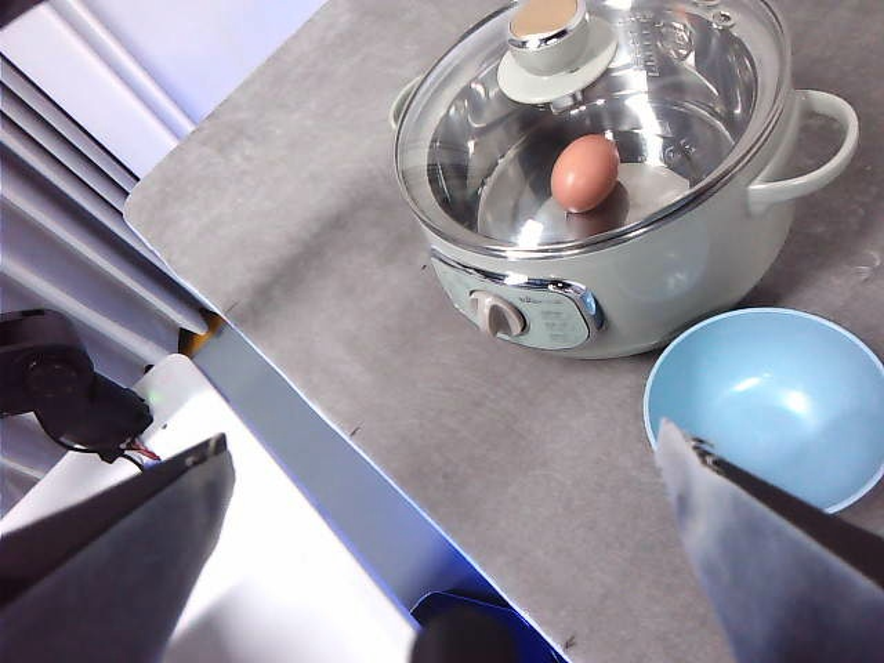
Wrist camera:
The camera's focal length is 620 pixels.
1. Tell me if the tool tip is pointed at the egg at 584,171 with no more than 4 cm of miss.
No.
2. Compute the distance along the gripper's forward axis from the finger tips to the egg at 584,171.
Around 31.3 cm.
